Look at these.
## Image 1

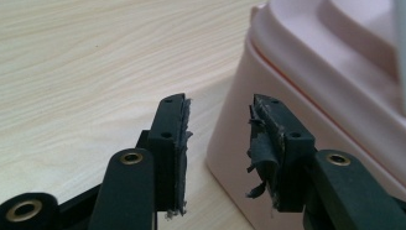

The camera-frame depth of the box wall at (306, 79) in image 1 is 11 cm.
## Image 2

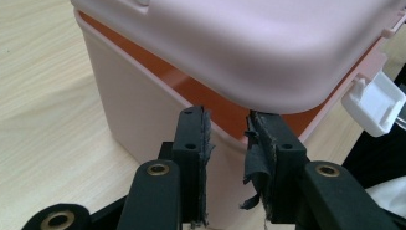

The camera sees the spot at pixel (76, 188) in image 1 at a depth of 20 cm.
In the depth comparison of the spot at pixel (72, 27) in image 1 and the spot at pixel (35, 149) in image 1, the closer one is the spot at pixel (35, 149) in image 1.
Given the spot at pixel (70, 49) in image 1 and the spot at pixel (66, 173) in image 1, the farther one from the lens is the spot at pixel (70, 49) in image 1.
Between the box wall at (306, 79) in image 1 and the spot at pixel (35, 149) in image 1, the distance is 20 cm.
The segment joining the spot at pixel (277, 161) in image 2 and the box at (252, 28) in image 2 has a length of 4 cm.
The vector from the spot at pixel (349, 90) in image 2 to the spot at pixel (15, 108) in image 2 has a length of 29 cm.
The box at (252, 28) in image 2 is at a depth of 9 cm.
